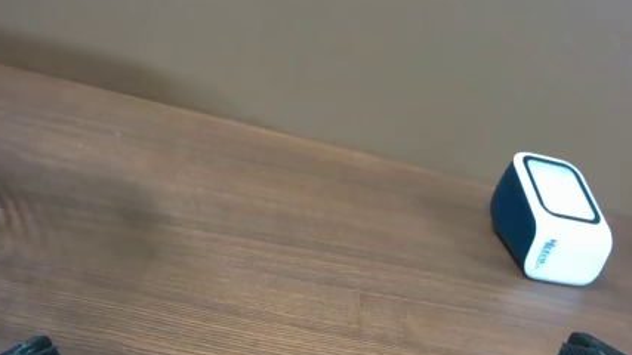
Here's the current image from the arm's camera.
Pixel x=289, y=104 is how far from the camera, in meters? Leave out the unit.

0.614

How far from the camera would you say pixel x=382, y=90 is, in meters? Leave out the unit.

0.603

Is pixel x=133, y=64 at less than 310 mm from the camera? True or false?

false

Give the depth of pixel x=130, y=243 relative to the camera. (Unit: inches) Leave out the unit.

14.5

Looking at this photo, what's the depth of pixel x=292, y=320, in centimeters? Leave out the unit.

34.0

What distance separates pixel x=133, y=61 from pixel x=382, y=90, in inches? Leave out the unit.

12.1

